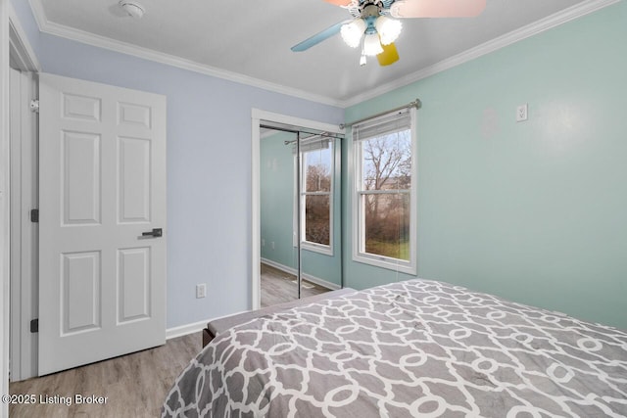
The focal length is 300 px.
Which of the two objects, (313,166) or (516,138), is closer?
(516,138)

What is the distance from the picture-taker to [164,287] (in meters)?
2.42

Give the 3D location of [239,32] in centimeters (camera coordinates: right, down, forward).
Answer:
(-55, -130, 221)

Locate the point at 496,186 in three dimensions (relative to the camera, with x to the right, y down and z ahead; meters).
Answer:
(1.45, -0.18, 2.39)

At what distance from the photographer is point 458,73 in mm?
2619

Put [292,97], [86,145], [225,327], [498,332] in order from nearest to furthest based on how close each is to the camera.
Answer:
[498,332], [225,327], [86,145], [292,97]

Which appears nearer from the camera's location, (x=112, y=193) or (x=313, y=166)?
(x=112, y=193)

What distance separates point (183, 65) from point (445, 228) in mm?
2761

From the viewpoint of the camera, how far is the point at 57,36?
2.13 metres

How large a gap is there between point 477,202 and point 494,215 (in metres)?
0.17

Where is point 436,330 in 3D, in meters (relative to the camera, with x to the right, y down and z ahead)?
(0.55, 0.55, 1.35)

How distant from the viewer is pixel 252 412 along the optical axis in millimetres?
907

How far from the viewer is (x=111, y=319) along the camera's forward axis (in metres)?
2.22

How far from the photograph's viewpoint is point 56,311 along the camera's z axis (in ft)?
6.68

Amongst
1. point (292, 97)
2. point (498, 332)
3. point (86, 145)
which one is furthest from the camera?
point (292, 97)

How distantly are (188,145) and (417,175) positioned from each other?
2.18 meters

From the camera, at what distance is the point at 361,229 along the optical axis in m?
3.63

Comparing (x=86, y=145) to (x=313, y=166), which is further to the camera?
(x=313, y=166)

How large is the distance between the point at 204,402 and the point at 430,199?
245 cm

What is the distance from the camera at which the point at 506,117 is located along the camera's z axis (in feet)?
7.61

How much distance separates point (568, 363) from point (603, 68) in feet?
6.13

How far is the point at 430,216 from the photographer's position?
2.86 metres

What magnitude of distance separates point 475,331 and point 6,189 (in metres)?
2.21
